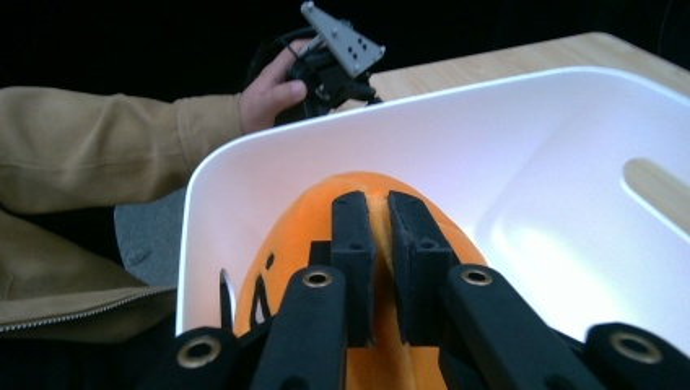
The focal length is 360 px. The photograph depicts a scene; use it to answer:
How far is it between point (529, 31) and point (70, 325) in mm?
1655

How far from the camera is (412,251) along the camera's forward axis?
7.6 cm

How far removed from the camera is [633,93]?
0.665 ft

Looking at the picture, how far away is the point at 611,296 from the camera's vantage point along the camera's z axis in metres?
0.253

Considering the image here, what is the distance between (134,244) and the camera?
109.9 centimetres

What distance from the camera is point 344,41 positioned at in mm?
309

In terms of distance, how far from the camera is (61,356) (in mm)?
268

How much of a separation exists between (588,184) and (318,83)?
24.0 cm

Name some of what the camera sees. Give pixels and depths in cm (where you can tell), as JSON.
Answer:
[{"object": "orange plush toy", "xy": [301, 220]}, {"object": "white bin", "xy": [505, 130], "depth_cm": 23.5}]

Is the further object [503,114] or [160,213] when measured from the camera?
[160,213]

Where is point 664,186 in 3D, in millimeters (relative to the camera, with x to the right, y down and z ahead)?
(308, -8, 338)

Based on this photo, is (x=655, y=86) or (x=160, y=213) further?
(x=160, y=213)

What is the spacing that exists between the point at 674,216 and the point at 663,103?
18.7cm

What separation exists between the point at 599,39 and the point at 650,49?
112.9cm

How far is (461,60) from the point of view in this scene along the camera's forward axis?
1.777 ft

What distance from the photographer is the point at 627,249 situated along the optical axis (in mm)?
233

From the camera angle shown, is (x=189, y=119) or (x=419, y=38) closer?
(x=189, y=119)

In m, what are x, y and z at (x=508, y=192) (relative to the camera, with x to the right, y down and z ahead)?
(0.130, -0.002, 0.279)
